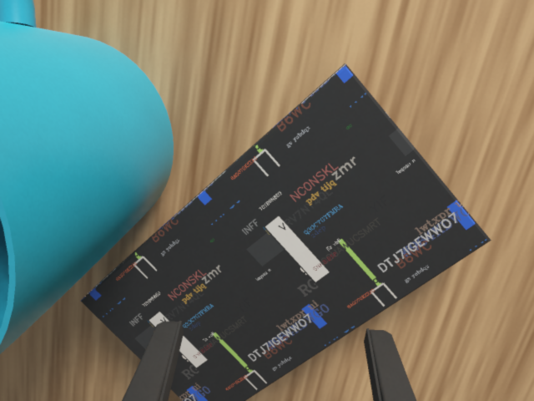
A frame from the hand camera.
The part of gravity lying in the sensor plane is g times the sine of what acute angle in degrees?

20°

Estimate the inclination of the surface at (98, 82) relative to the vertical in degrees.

2°

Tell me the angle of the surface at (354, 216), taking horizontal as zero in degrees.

0°

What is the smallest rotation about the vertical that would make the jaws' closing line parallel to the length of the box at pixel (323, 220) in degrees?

44°

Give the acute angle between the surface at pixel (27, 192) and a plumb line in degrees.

1°

